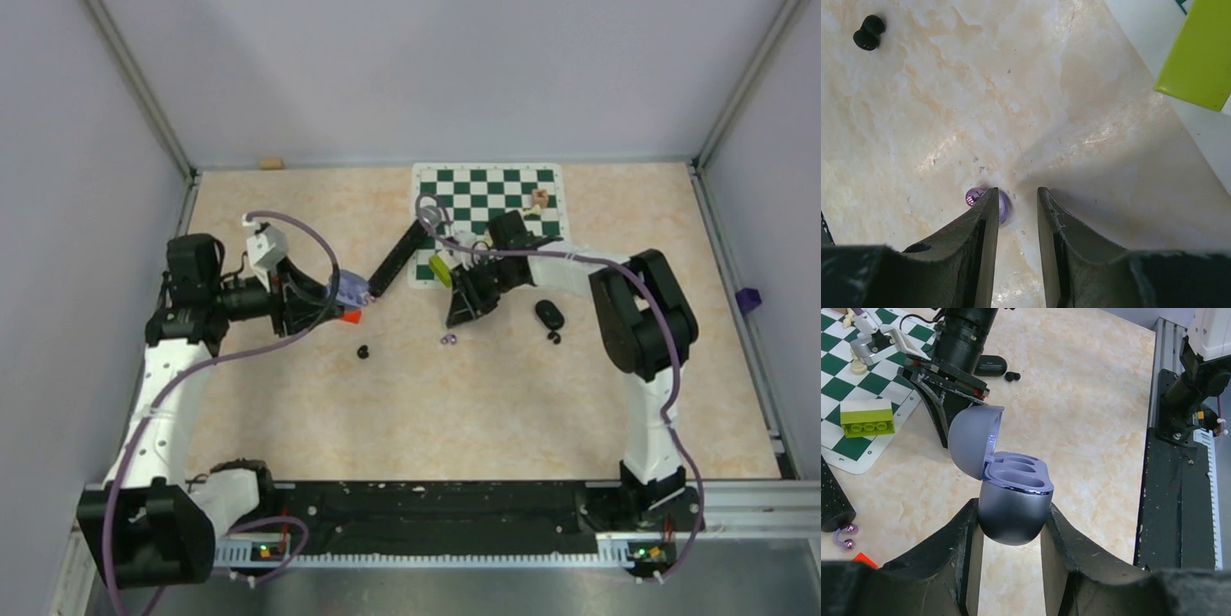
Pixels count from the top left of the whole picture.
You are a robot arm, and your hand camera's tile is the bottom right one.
Edge to edge, the lime brick at <867, 416> spans 2.5 inches.
